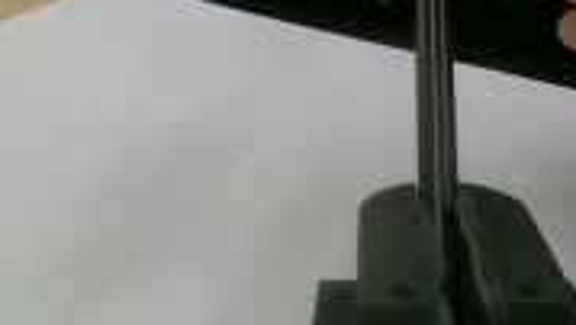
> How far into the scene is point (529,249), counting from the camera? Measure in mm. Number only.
86
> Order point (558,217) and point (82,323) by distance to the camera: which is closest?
point (82,323)
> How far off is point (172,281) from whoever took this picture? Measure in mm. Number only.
297
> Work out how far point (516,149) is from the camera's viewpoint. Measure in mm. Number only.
426
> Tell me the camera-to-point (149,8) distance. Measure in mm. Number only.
577
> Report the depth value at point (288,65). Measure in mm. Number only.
505
